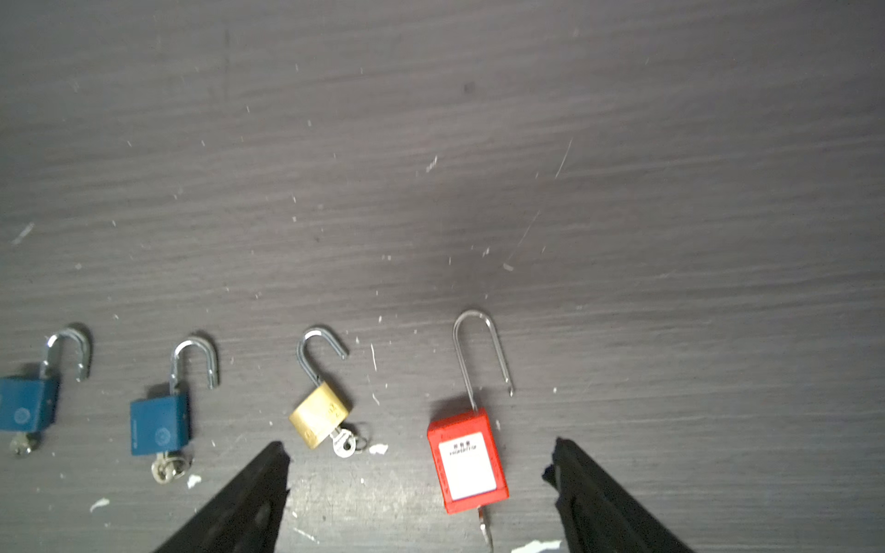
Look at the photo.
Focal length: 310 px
In the camera's frame, what displacement brings the brass padlock near (318, 417) to where the red padlock near (459, 436) is? Give left/right, up/down and forward/back.
right: 0.092 m / down: 0.003 m / back: 0.020 m
Would the blue padlock near (158, 415) need to move right or left in this photo to end up aligned with the gripper?
right
